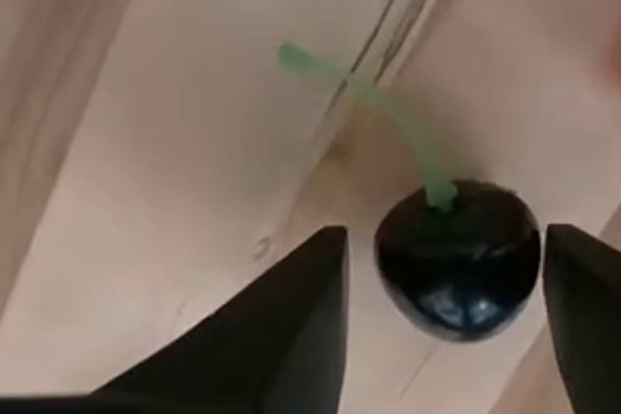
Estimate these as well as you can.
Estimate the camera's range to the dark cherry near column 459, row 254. Close to 10.1 centimetres.
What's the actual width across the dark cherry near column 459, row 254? It's about 2.5 centimetres across.
